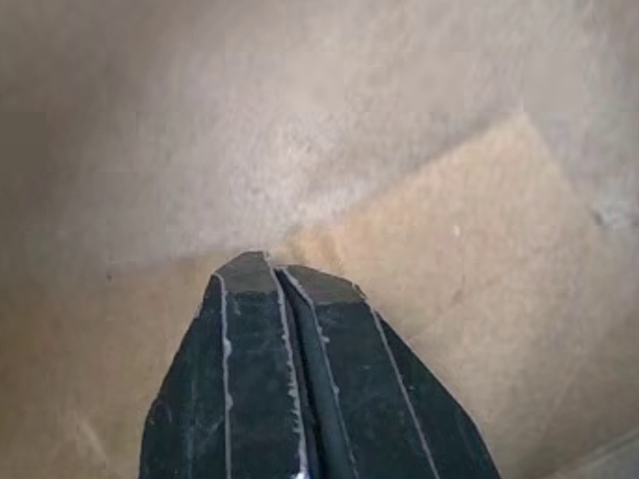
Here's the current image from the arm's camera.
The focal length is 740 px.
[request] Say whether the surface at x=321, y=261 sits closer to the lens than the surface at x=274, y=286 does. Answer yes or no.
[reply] no
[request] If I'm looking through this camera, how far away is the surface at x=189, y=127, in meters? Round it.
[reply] The depth of the surface at x=189, y=127 is 0.12 m.
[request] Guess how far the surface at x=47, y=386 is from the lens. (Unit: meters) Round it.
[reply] Seen from the camera, the surface at x=47, y=386 lies at a depth of 0.10 m.
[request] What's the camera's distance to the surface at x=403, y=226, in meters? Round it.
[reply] The camera sees the surface at x=403, y=226 at a depth of 0.11 m.
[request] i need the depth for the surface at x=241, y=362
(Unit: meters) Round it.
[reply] The camera sees the surface at x=241, y=362 at a depth of 0.07 m.
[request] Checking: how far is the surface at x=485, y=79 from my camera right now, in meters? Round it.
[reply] The image puts the surface at x=485, y=79 at a depth of 0.12 m.
